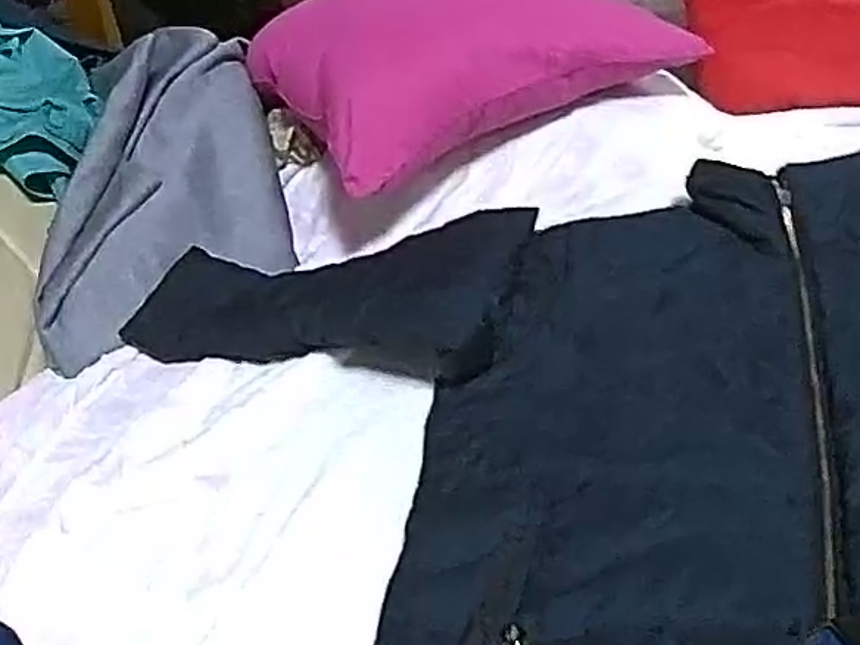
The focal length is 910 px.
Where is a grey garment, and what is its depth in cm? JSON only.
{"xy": [173, 174], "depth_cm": 89.3}
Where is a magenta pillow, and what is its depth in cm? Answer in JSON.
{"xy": [410, 61], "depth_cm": 81.2}
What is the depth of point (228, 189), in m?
0.894
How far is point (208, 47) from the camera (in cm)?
98.1
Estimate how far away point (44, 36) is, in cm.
100.0
